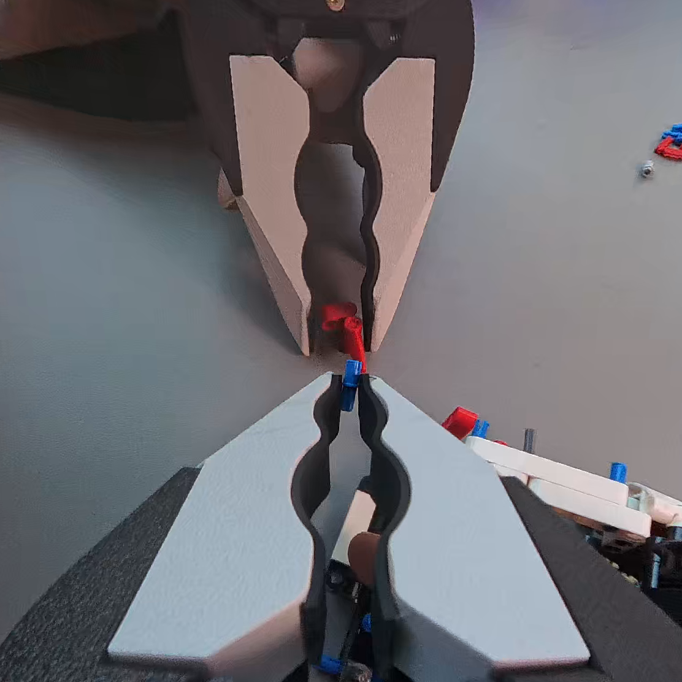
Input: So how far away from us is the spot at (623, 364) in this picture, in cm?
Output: 23.5 centimeters
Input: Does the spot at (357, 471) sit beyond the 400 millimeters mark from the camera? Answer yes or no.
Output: no
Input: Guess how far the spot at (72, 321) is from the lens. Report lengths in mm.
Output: 204 millimeters
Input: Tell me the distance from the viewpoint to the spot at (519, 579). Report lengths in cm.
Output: 6.8 centimeters
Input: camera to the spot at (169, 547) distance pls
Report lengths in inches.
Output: 3.0 inches
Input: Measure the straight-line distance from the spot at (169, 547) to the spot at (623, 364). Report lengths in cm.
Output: 23.0 centimeters
